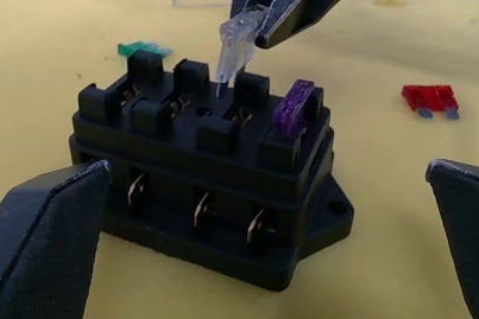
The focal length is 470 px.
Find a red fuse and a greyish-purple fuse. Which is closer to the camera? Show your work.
Red fuse: pixel (432, 100), depth ≈ 19.1 cm
Greyish-purple fuse: pixel (295, 107), depth ≈ 11.5 cm
Compare the depths: 11.5 < 19.1
Closer to the camera: greyish-purple fuse
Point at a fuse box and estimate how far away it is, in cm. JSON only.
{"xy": [202, 174], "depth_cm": 12.0}
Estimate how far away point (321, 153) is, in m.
0.128
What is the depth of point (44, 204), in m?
0.072
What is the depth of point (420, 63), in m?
0.223
